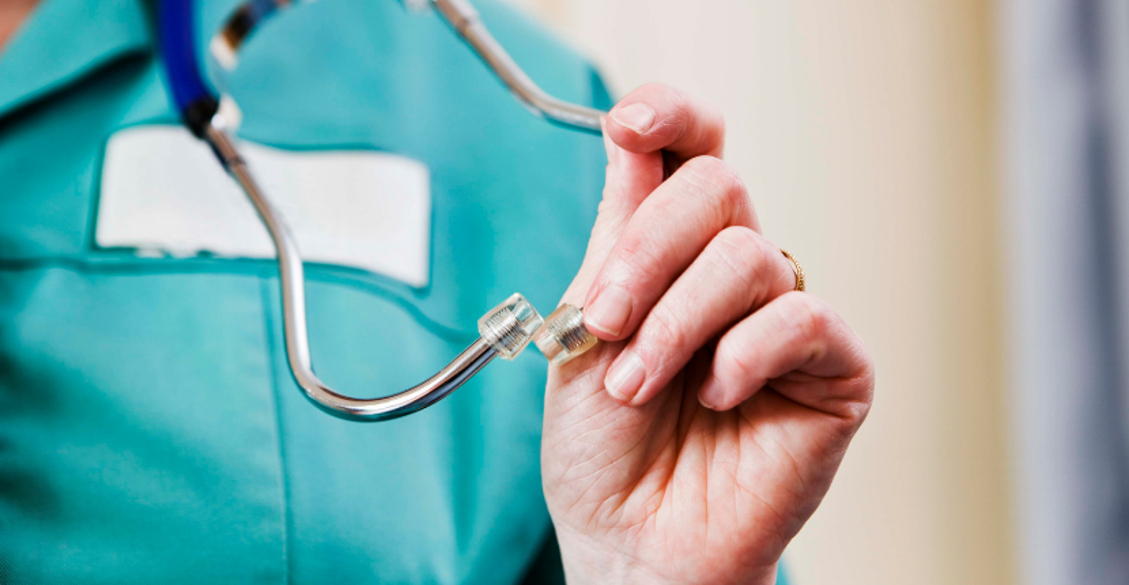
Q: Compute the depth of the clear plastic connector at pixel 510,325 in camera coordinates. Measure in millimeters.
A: 161
